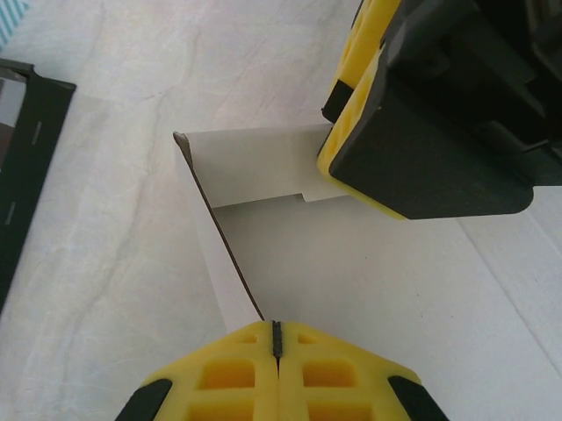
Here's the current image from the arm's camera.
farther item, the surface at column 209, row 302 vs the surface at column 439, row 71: The surface at column 209, row 302
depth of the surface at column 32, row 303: 12.9 in
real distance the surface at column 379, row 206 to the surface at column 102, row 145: 11.1 in
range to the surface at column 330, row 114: 5.9 in
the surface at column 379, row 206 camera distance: 4.5 in
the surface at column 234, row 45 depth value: 10.3 in
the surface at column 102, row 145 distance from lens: 12.3 in
